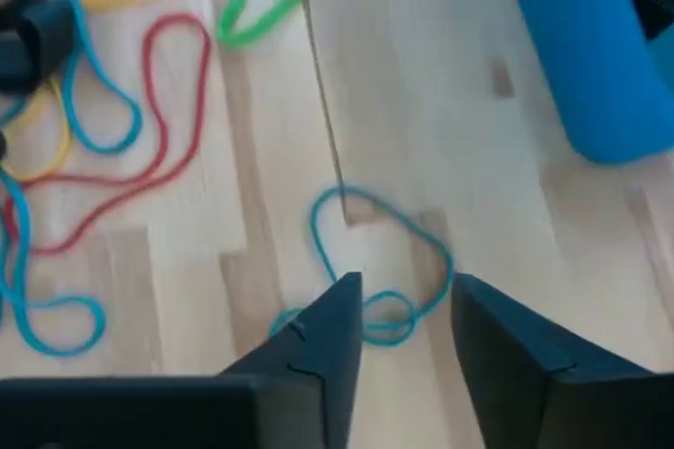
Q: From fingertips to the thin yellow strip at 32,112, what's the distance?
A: Measured at the fingertips, my distance to the thin yellow strip at 32,112 is 20.4 cm.
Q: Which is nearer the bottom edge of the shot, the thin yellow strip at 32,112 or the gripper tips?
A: The gripper tips are closer to the bottom edge than the thin yellow strip at 32,112.
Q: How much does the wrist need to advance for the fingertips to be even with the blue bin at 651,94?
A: Ignoring sideways offset, the blue bin at 651,94 is ahead of the fingertips along the tool axis by 3.6 cm.
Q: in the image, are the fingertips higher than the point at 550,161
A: No.
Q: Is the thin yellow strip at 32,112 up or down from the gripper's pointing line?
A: To aim directly at the thin yellow strip at 32,112, the end effector must shift, in its own frame, up.
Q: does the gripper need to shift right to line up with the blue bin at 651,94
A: yes
